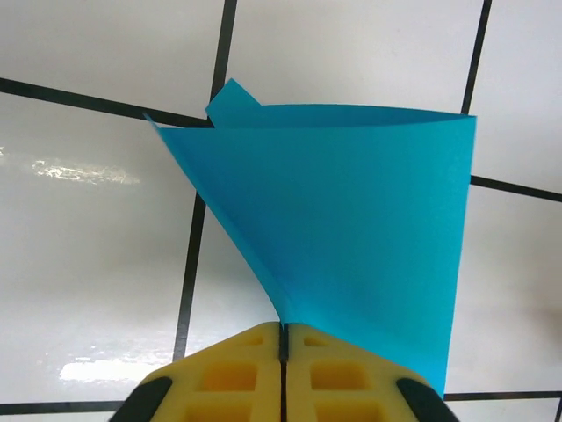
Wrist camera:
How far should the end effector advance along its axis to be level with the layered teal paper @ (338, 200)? The layered teal paper @ (338, 200) is 1.9 in ahead.
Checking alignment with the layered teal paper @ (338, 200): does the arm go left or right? The layered teal paper @ (338, 200)? right.
